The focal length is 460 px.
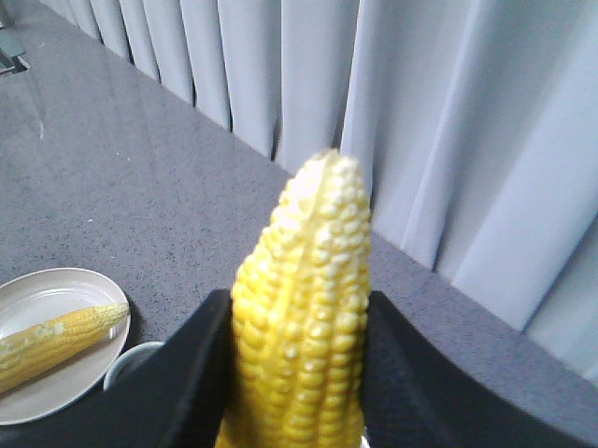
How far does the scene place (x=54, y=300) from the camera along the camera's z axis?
56.9 centimetres

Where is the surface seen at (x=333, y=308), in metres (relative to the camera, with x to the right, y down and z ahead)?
(0.007, 0.022, 0.103)

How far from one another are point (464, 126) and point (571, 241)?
15.3 cm

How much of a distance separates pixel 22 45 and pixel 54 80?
22.8cm

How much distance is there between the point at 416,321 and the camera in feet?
1.912

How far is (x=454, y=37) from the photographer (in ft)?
1.582

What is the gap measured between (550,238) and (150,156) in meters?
0.633

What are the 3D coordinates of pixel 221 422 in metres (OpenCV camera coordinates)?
(-0.019, 0.052, 0.113)

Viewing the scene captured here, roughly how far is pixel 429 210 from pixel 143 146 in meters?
0.529

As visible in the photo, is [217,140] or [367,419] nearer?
[367,419]

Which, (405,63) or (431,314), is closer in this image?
(405,63)

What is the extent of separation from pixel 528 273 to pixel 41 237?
0.639 metres

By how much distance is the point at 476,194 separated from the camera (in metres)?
0.541

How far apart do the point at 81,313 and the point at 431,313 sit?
1.367ft

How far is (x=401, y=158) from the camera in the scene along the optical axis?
61.4 centimetres

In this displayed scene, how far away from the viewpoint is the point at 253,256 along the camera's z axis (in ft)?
0.362

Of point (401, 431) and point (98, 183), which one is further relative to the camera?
point (98, 183)

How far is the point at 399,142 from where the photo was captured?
0.605 meters

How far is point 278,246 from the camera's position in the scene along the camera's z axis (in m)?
0.104

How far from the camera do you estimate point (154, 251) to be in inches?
25.46

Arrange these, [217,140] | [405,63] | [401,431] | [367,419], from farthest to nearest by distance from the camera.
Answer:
[217,140] > [405,63] > [367,419] > [401,431]

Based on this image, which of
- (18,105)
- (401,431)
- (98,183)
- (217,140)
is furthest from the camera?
(18,105)

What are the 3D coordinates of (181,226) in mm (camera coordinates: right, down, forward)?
(-175, 26, 686)
